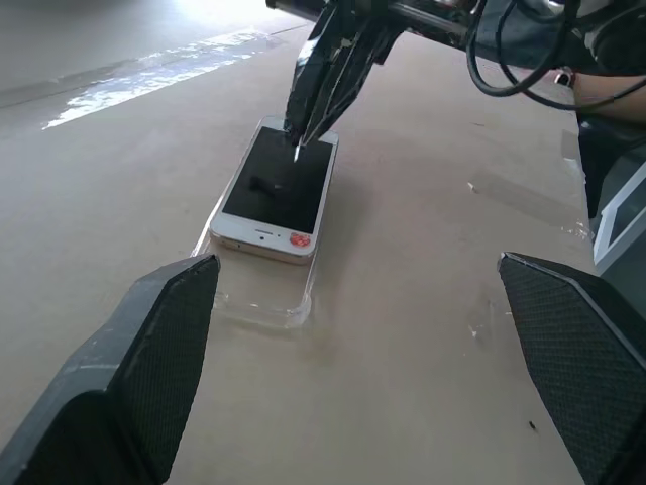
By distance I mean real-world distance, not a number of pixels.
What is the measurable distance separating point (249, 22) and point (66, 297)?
42.0 centimetres

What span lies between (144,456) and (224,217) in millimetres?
149

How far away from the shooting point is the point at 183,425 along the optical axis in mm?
76

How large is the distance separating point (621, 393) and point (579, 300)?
16 mm

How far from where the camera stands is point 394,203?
0.829 ft

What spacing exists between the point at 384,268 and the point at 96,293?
13.2 centimetres

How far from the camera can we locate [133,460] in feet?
0.199

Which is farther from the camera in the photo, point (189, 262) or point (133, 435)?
point (189, 262)

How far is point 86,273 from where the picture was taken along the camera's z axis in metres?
0.164

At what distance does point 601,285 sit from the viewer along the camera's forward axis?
7.1cm

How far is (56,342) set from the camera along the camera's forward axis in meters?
0.139

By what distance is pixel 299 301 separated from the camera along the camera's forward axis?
0.592 feet

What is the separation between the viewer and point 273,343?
0.161m

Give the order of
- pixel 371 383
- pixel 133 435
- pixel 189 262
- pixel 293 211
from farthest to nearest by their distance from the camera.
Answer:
pixel 293 211
pixel 371 383
pixel 189 262
pixel 133 435

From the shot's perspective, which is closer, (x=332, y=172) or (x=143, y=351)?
(x=143, y=351)

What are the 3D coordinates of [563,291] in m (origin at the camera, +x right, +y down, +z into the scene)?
(0.046, 0.009, 0.075)

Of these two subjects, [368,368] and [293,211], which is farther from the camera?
[293,211]

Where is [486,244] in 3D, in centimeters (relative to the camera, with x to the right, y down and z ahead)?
(9.9, 0.0, 24.3)

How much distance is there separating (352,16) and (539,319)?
16.9 centimetres

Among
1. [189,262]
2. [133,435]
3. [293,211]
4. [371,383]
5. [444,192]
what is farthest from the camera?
[444,192]

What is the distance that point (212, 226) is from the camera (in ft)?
0.640

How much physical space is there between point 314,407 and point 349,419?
0.013 meters

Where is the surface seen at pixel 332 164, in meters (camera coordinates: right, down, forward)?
(0.006, -0.051, 0.253)
